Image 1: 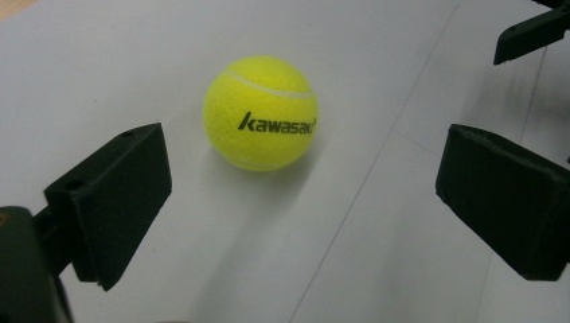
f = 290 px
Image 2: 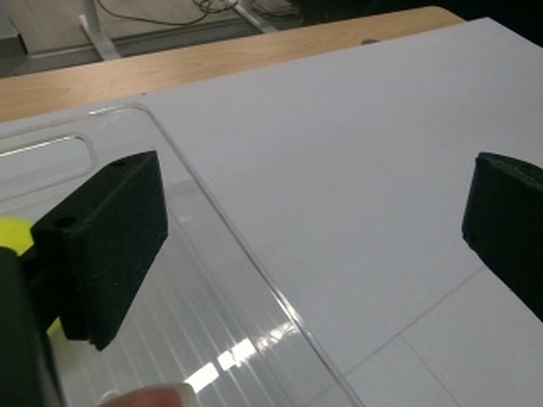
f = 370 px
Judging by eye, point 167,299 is 0.223 m from the camera.
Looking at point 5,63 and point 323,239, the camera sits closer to point 323,239.
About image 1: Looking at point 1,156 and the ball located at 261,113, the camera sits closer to the ball located at 261,113.
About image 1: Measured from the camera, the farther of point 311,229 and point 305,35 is point 305,35.
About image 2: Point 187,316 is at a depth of 0.218 m.
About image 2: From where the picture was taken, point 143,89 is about 0.393 m away.
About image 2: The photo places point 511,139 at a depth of 0.384 m.
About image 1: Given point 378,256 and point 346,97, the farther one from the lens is point 346,97.
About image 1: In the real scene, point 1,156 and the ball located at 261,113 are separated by 0.170 m, point to point.
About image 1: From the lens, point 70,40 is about 0.227 m away.
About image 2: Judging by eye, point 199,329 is 0.213 m from the camera.
